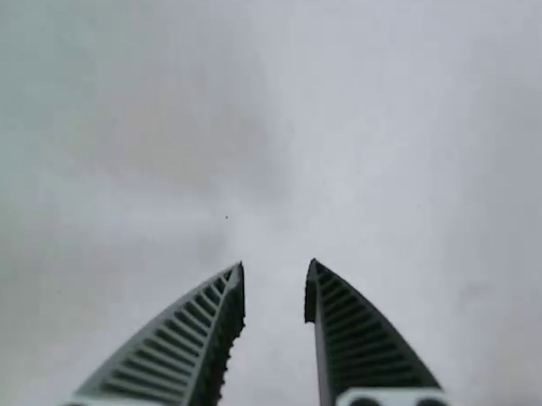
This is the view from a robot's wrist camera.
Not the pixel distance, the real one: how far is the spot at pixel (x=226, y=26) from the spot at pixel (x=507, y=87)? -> ~11.0 cm
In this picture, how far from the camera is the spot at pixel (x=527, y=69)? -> 15.8 cm.
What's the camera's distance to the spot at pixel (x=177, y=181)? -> Around 14.6 cm.
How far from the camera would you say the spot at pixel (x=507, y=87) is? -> Approximately 15.8 cm.
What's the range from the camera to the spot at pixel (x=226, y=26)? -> Roughly 14.3 cm from the viewpoint.
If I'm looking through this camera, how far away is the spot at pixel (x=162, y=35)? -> The camera is 14.1 cm from the spot at pixel (x=162, y=35).
